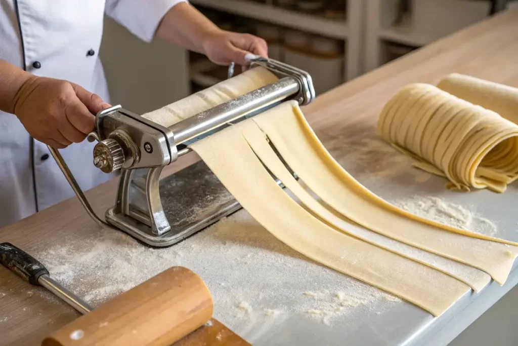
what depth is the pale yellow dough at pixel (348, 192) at It's 1.071 metres away.
